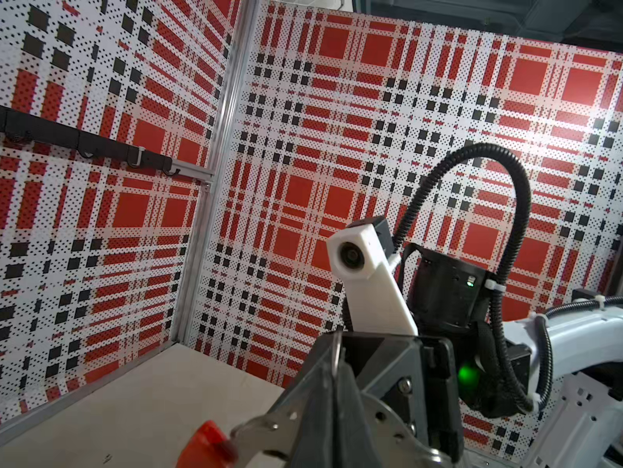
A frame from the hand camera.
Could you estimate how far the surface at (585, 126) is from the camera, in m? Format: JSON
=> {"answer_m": 0.541}
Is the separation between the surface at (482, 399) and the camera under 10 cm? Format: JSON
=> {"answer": false}
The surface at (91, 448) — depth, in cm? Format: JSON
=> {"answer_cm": 46.0}
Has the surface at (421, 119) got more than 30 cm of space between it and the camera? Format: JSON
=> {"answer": true}
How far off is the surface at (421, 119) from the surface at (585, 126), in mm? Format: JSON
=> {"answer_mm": 357}
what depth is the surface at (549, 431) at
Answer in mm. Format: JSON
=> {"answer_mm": 327}
